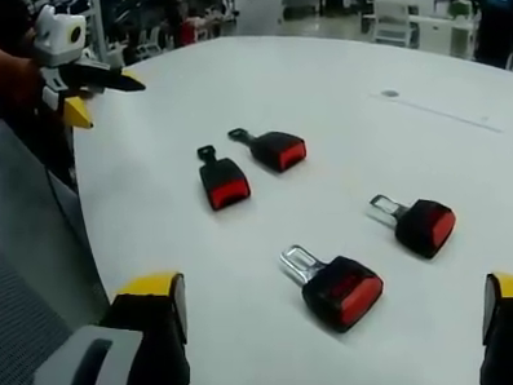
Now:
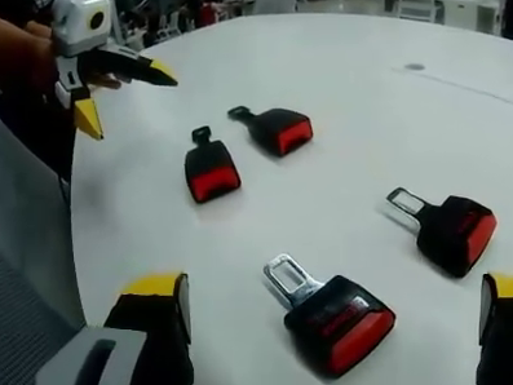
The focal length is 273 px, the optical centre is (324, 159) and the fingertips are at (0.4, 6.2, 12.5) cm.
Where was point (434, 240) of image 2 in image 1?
[408, 233]
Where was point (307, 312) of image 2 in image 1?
[318, 283]
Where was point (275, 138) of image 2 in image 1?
[276, 157]
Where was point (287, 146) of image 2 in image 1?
[287, 163]
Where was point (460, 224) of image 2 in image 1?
[427, 219]
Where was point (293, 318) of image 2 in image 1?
[308, 288]
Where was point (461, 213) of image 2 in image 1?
[428, 212]
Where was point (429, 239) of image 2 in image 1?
[404, 232]
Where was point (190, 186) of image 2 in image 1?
[209, 196]
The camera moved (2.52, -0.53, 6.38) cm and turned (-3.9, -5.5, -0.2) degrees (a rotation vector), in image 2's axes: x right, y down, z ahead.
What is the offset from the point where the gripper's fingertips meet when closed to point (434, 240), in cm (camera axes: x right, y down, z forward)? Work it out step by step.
Same point in image 1: (408, 233)
Lens distortion: too large to triangulate
Estimated depth: about 18.0 cm
Right of the camera: about 8.0 cm
Down from the camera: about 5.9 cm
From the fingertips = (right, down, depth) - fingertips = (8.0, 5.9, 18.0) - (0.4, 6.2, 12.5) = (7.6, -0.3, 5.5) cm
Between the fingers? no
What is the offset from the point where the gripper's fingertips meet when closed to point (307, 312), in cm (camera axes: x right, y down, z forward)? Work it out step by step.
Same point in image 1: (318, 283)
Lens distortion: too large to triangulate
Estimated depth: about 13.7 cm
Right of the camera: about -0.9 cm
Down from the camera: about 8.6 cm
From the fingertips = (right, down, depth) - fingertips = (-0.9, 8.6, 13.7) - (0.4, 6.2, 12.5) = (-1.3, 2.4, 1.2) cm
Between the fingers? no
